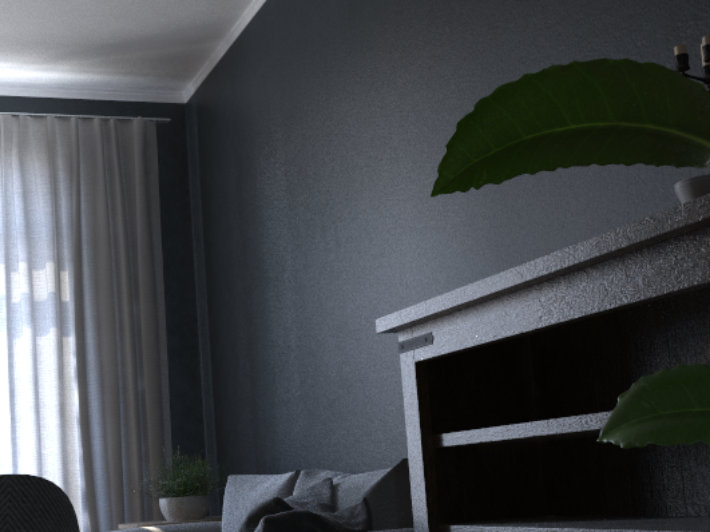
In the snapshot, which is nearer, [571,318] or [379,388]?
[571,318]

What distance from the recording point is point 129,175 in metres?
6.45

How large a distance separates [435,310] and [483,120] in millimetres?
1783

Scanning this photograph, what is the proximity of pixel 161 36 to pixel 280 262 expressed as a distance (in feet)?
4.70

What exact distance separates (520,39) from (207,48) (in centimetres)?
303

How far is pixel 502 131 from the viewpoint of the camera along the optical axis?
113 cm

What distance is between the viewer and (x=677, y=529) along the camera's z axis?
2.20m

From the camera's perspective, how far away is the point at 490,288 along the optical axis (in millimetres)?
2643

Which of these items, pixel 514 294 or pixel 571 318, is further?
pixel 514 294

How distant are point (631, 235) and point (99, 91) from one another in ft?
16.2

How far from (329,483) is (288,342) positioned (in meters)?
1.47

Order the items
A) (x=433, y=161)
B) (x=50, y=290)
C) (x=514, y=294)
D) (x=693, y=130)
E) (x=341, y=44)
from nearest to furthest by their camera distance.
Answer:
(x=693, y=130) → (x=514, y=294) → (x=433, y=161) → (x=341, y=44) → (x=50, y=290)

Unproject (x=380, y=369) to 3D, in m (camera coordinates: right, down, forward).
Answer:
(0.09, 0.38, 4.33)

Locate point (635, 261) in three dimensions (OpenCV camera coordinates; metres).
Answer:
(0.52, -0.01, 2.24)

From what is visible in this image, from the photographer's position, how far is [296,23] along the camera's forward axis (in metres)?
5.14

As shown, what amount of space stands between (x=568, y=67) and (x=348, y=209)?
11.5 feet

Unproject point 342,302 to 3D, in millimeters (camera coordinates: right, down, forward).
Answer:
(-49, 145, 4657)

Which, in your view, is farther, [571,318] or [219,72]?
[219,72]

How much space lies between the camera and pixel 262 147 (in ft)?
18.2

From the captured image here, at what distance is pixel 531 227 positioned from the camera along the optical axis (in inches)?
133

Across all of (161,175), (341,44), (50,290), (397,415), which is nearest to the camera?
(397,415)

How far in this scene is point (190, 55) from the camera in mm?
6240

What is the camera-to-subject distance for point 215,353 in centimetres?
629
